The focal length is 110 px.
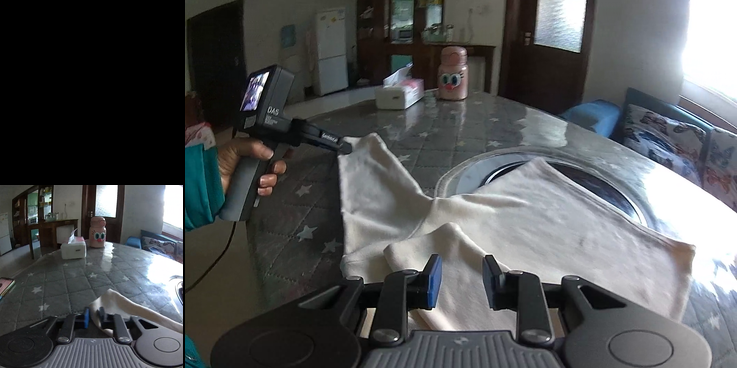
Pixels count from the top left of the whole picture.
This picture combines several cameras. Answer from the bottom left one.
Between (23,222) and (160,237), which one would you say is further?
(23,222)

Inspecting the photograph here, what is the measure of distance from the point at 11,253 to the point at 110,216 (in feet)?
10.192

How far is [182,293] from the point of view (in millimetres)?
223

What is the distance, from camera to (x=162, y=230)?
1.787 metres

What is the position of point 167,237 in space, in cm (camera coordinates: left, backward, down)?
(-136.6, -143.2, -74.5)

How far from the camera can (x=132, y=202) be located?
1.450 meters

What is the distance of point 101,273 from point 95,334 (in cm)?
18.0

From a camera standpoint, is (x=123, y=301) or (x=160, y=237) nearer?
(x=123, y=301)

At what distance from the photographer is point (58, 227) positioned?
202.7cm

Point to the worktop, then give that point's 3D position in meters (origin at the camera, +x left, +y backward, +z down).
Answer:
[79,280], at (0.029, -0.255, 0.011)

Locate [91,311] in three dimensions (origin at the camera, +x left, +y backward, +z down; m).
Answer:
(0.000, -0.159, 0.054)

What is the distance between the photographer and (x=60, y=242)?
2283mm

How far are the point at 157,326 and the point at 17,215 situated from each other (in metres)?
4.410

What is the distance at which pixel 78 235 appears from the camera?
2198mm

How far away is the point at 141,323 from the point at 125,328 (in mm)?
21

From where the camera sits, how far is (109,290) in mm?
194

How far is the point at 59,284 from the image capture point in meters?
0.239

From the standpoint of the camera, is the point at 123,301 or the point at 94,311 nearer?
the point at 94,311
